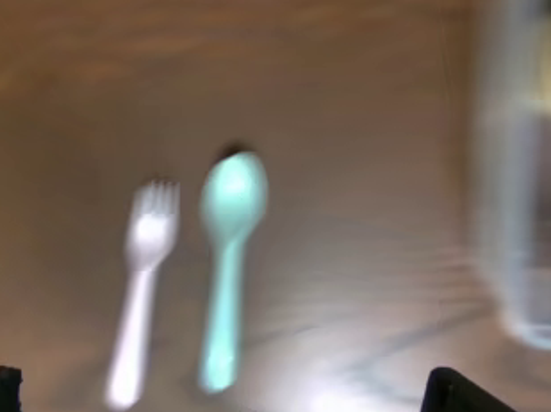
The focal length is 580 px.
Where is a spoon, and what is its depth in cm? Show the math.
Position in the image: (234, 195)
Endpoints: (232, 382), (234, 152)
Size in pixels = √((234 - 232)² + (382 - 152)²) = 230 px
Physical size ≈ 15.7 cm
Depth = focal length · physical size / size in pixels = 580 · 15.7 / 230 = 39.6 cm
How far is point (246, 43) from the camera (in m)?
0.364
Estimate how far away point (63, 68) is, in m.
0.380
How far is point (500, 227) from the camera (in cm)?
36.2
